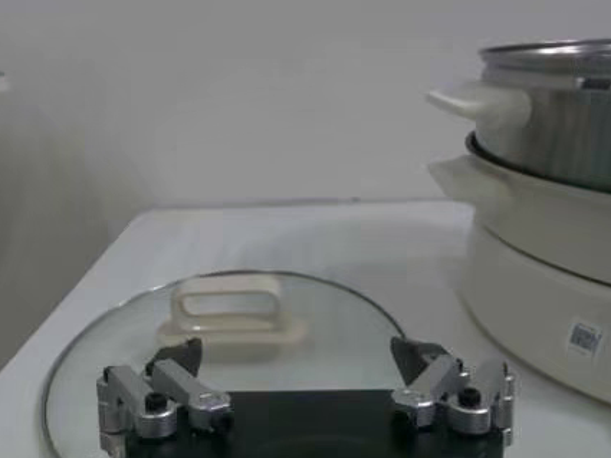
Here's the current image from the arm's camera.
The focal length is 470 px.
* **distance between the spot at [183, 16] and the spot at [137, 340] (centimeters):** 43.4
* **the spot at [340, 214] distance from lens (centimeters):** 66.6
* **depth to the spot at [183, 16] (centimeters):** 61.3
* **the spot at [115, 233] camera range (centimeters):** 72.5
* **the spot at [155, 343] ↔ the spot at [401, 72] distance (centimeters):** 47.5
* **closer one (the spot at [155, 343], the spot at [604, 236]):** spot at [604, 236]
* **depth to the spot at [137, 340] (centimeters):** 39.8
